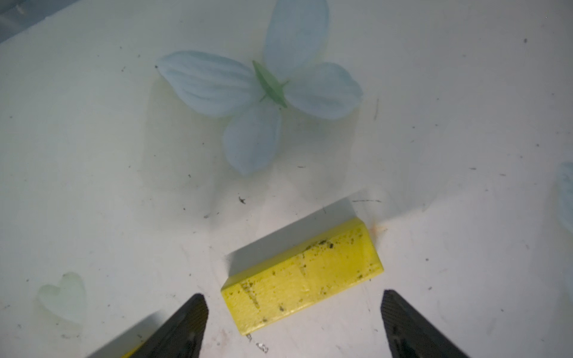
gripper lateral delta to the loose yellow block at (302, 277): right 0.7 centimetres
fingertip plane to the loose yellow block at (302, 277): 2.0 centimetres
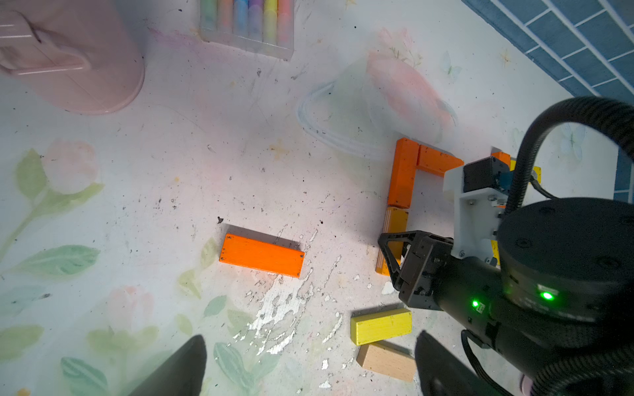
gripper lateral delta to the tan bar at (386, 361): right 10.1 centimetres
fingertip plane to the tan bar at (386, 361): 11.6 centimetres
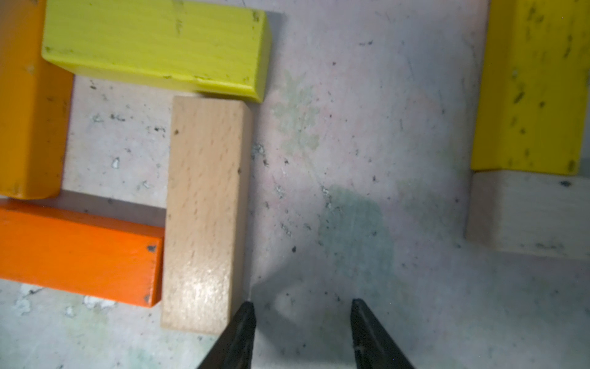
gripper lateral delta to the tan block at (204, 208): left 3.9 centimetres
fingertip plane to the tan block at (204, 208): 1.0 centimetres
